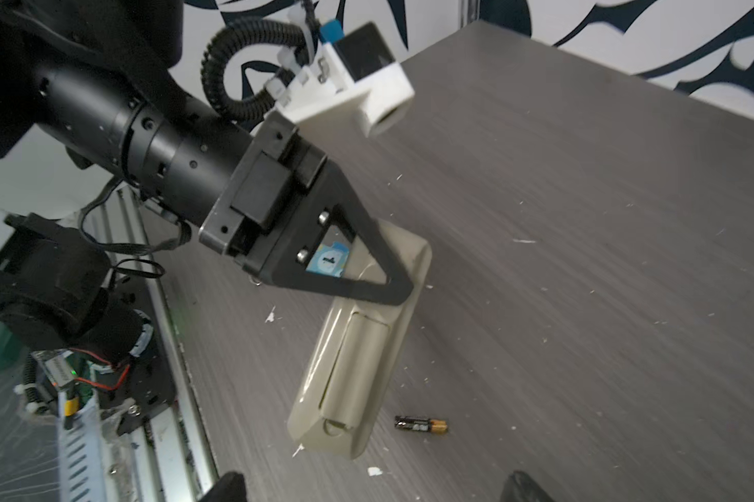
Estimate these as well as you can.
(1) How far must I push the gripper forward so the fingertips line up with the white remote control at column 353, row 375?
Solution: 0.093 meters
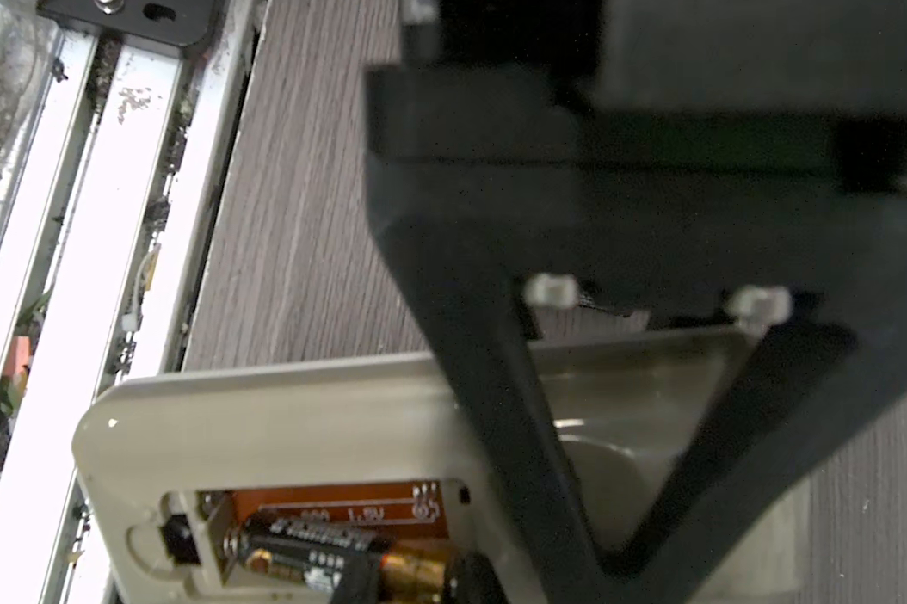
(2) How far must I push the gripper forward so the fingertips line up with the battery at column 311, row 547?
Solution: 0.009 meters
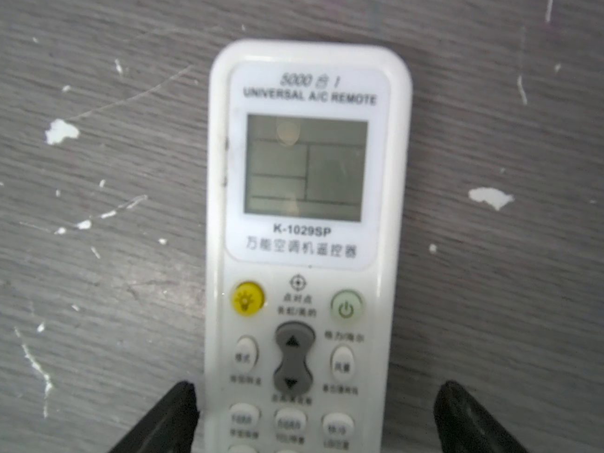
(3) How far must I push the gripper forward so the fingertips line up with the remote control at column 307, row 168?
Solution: 0.012 meters
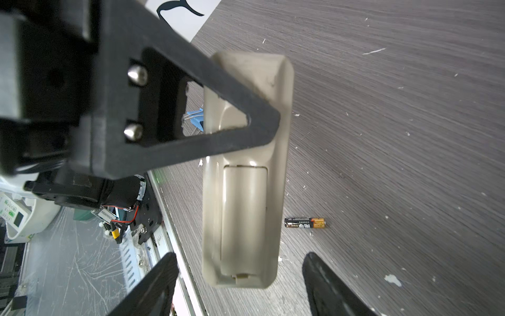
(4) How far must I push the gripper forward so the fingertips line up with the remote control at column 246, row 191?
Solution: 0.017 meters
